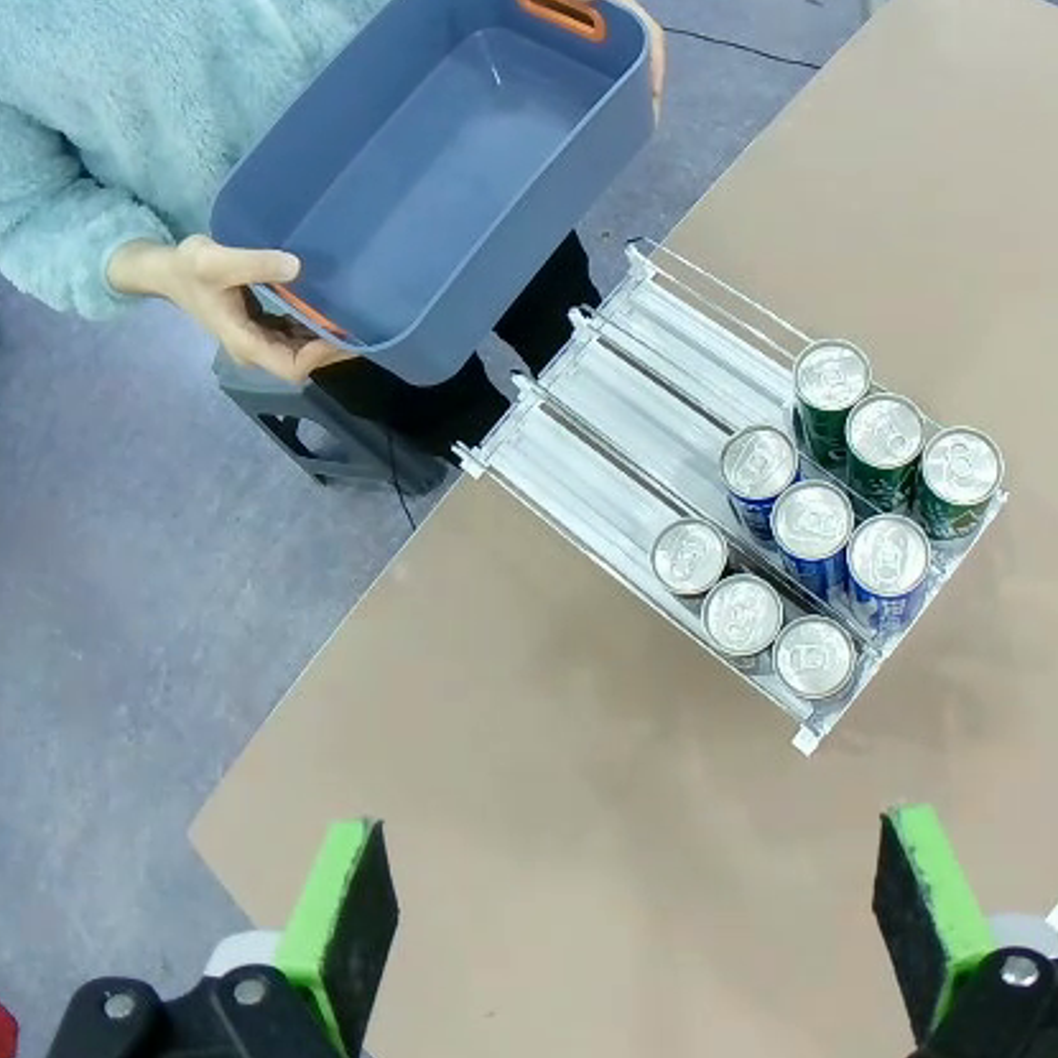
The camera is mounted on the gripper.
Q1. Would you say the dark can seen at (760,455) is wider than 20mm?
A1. Yes.

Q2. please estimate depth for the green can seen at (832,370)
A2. 581mm.

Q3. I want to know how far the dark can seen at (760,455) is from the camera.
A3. 579mm.

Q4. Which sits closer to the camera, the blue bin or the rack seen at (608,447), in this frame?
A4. The blue bin.

